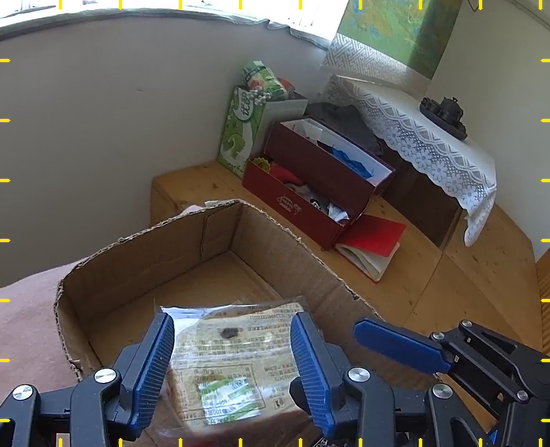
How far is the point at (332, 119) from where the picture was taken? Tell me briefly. Maybe 90.4 cm.
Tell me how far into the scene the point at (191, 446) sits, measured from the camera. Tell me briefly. Depth: 14.0 cm.
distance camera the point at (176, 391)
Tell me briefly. Close to 13.6 cm.
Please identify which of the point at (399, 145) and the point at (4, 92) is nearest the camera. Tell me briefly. The point at (4, 92) is nearer.
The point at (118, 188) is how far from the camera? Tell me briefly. I'd estimate 64.1 cm.
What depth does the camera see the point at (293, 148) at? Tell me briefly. Looks like 72.0 cm.
